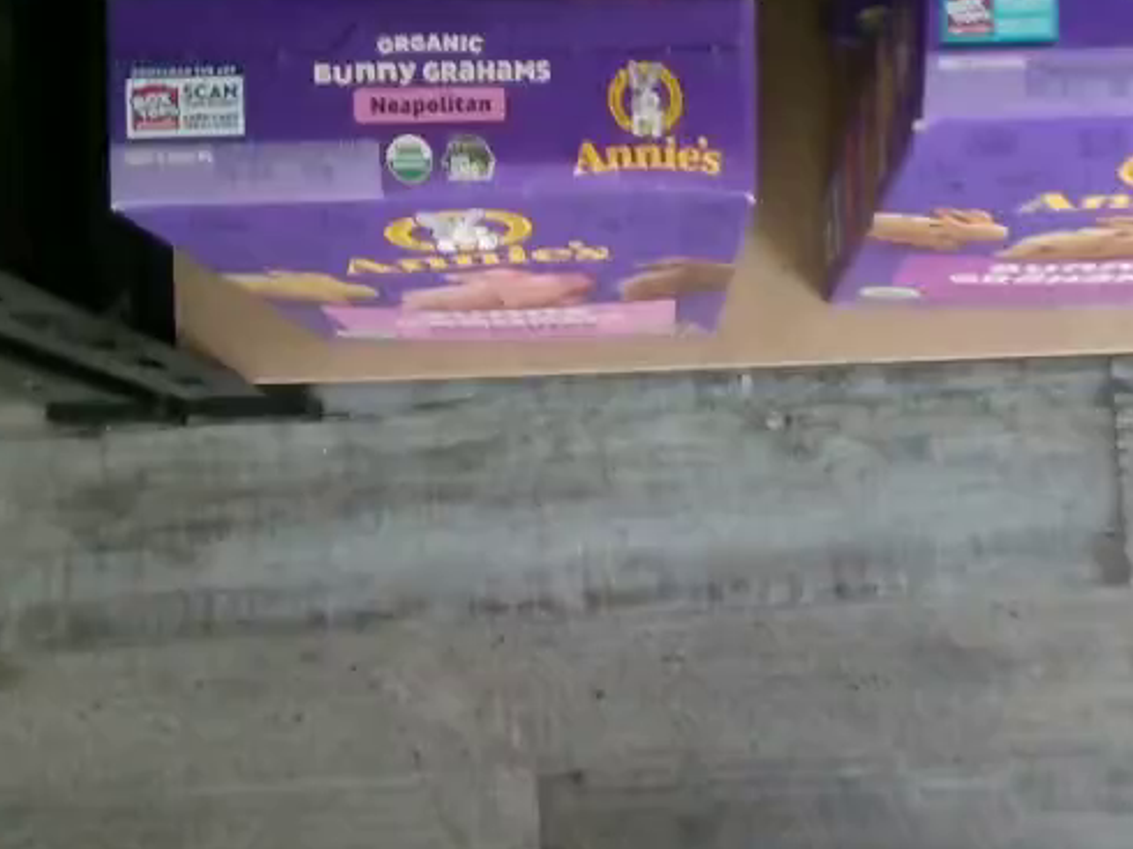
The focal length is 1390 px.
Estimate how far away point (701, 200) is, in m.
0.303
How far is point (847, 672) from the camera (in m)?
0.555
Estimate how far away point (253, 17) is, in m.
0.295
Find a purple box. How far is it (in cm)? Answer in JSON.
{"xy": [405, 167], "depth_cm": 29.3}
